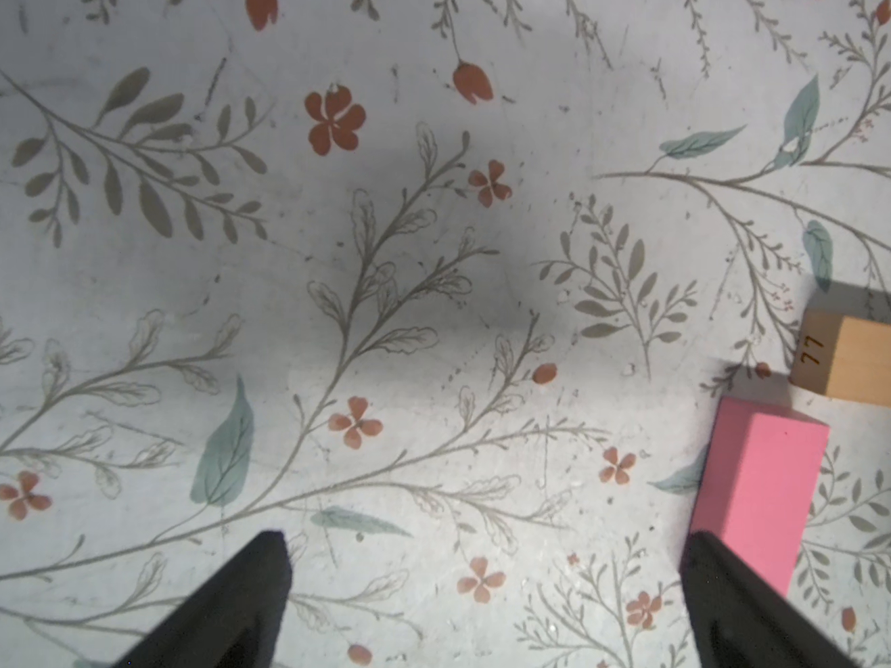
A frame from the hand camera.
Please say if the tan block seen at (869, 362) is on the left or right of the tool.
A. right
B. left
A. right

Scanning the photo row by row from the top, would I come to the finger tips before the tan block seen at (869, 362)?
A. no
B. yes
A. no

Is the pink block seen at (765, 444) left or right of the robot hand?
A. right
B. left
A. right

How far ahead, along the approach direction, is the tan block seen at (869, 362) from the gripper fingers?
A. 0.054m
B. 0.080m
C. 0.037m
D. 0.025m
A. 0.054m

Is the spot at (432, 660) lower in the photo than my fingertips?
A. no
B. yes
B. yes

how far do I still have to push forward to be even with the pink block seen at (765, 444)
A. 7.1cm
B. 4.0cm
B. 4.0cm

